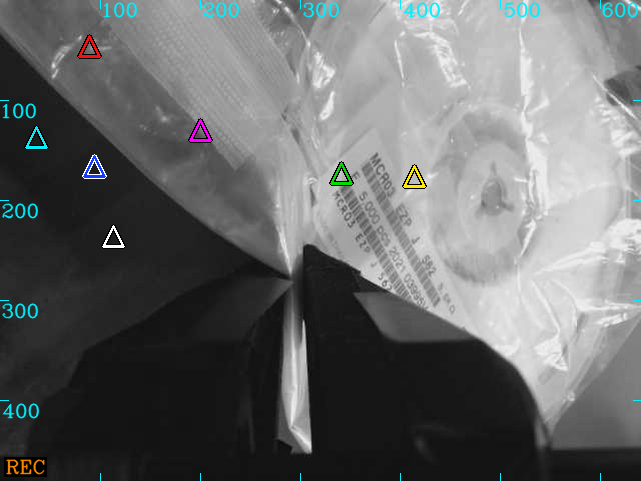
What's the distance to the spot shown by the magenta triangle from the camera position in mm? 142 mm
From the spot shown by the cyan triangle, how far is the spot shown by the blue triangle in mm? 12 mm
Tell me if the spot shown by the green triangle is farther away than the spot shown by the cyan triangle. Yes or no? yes
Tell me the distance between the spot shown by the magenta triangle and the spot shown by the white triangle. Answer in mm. 32 mm
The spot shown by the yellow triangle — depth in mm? 173 mm
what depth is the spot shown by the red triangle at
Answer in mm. 128 mm
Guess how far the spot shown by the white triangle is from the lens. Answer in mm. 125 mm
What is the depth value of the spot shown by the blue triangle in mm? 121 mm
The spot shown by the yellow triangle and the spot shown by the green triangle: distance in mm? 23 mm
